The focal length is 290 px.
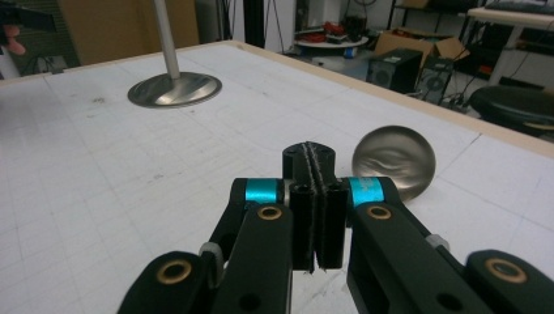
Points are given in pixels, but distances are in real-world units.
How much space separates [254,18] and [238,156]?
1335 millimetres

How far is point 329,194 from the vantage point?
0.073 metres

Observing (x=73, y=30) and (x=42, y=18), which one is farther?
(x=73, y=30)

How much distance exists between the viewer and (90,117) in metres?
0.384

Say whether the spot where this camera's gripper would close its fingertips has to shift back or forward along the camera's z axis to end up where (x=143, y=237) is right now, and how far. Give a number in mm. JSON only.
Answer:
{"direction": "forward", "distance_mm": 106}

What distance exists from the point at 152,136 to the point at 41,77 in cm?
34.4

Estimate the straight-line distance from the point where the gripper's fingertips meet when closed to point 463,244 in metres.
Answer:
0.178

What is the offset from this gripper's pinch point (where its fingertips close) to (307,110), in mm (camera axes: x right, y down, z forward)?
(35, -72, 290)

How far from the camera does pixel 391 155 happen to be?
248 millimetres

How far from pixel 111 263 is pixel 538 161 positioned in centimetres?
41.6

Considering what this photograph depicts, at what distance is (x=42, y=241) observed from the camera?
0.705ft

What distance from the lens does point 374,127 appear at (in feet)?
1.190

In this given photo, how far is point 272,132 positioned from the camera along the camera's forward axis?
1.144ft

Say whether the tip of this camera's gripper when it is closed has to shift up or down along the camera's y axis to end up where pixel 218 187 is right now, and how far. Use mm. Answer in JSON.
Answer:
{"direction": "down", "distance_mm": 22}

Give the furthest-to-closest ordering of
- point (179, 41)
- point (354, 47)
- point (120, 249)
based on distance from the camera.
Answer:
point (354, 47)
point (179, 41)
point (120, 249)

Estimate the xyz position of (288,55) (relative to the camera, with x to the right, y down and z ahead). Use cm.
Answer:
(11.1, -99.5, 279.7)

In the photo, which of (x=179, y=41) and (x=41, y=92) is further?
(x=179, y=41)

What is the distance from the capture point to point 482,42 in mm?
2351

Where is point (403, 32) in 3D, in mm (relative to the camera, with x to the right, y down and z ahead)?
(1132, -1116, 2532)

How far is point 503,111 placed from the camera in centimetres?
88.5

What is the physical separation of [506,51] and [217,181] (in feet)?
6.270

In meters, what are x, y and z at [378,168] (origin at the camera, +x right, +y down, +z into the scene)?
(0.089, 0.010, 0.249)

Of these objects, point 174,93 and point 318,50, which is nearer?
point 174,93

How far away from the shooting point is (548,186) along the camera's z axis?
0.882 ft

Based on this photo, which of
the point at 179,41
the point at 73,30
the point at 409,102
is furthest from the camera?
the point at 179,41

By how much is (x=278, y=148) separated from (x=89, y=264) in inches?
7.92

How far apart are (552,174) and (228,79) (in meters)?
0.453
